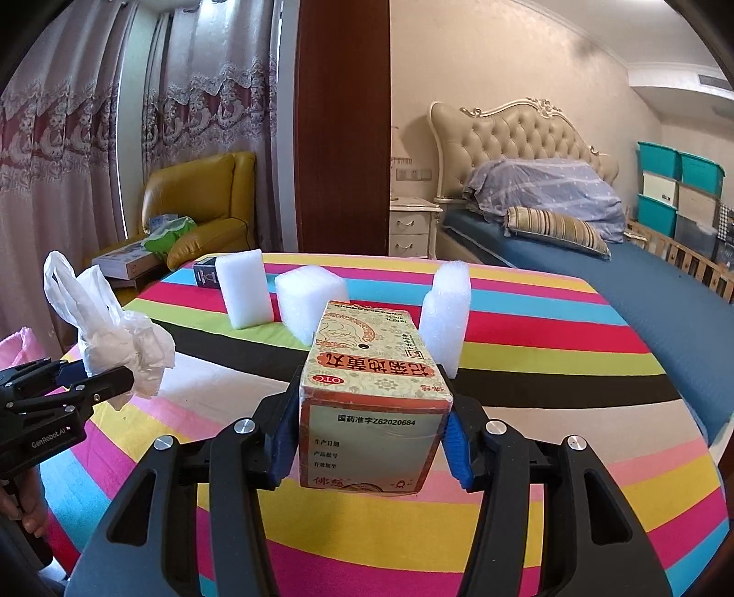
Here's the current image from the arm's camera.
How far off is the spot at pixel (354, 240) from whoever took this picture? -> 80.9cm
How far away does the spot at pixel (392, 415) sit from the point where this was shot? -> 8.3cm
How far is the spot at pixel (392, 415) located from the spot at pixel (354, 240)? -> 76.0cm
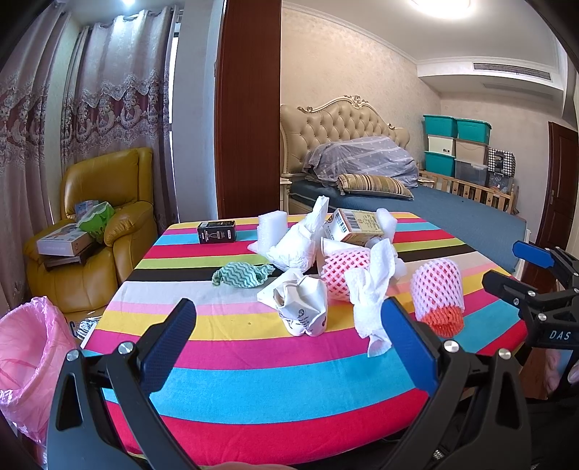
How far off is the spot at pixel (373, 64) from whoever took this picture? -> 217.9cm
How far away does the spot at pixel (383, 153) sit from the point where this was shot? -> 187.5cm
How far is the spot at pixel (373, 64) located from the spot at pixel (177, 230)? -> 319.9cm
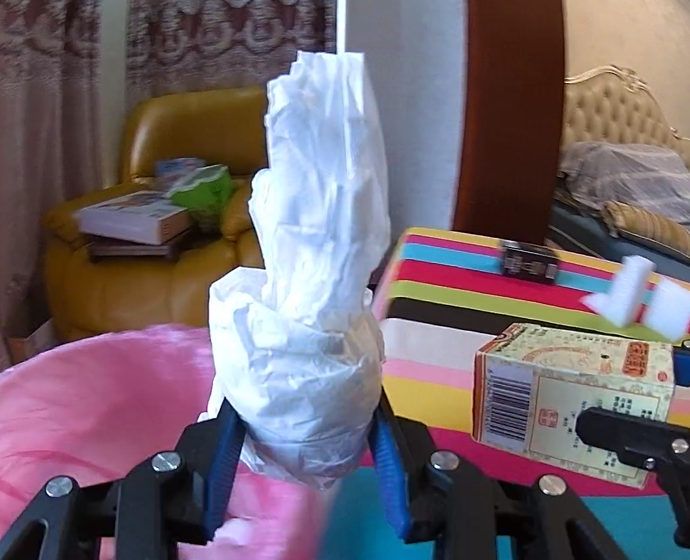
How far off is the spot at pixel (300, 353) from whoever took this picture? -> 8.3cm
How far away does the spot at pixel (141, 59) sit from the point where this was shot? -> 143.1cm
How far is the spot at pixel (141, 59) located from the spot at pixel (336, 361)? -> 205.5cm
